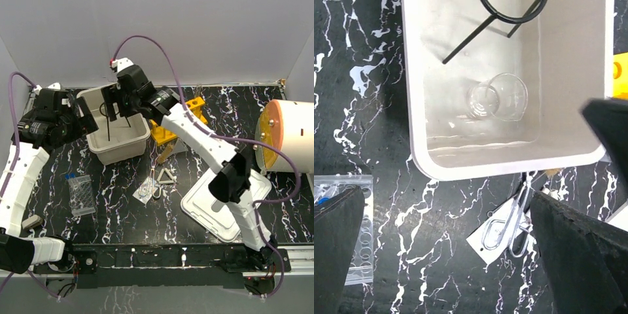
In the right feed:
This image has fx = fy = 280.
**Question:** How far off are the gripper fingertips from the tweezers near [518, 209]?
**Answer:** 31.9 centimetres

